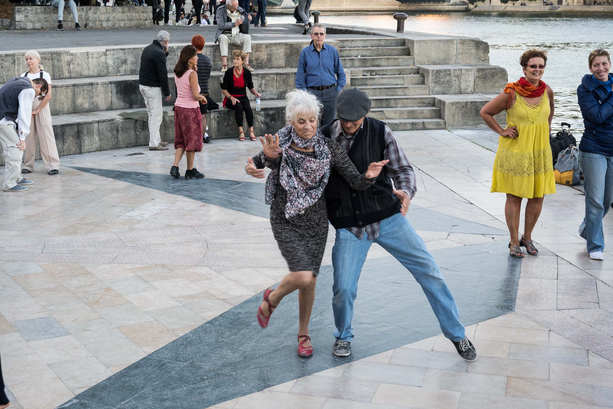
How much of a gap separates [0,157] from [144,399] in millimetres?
7076

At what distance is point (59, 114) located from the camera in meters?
11.0

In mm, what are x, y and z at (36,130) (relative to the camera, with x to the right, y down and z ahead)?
(-3648, -1003, 9172)

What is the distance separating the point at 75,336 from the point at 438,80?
33.8 feet

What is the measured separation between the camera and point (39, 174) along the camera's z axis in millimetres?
9156

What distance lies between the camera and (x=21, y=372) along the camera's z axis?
3.91 meters

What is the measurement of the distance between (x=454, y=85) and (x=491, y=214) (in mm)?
6669

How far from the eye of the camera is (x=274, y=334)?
4.44 meters

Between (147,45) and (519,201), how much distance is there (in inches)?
367

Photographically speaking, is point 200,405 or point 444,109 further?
point 444,109

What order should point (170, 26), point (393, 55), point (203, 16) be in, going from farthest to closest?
point (203, 16) → point (170, 26) → point (393, 55)

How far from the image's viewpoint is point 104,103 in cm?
1151

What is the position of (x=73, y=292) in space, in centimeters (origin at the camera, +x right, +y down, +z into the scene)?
(-175, 66, 511)

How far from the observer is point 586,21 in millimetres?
63438

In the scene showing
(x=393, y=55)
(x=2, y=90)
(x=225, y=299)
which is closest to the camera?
(x=225, y=299)

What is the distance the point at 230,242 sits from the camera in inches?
249

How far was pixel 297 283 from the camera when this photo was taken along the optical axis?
3.81 meters

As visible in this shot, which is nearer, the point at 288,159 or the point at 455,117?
the point at 288,159

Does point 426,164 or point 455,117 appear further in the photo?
point 455,117

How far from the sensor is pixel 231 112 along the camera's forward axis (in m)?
11.8

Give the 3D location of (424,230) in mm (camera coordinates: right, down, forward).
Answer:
(1143, 257, 6594)

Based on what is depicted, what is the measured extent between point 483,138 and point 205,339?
27.1 feet

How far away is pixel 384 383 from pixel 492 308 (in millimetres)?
1354
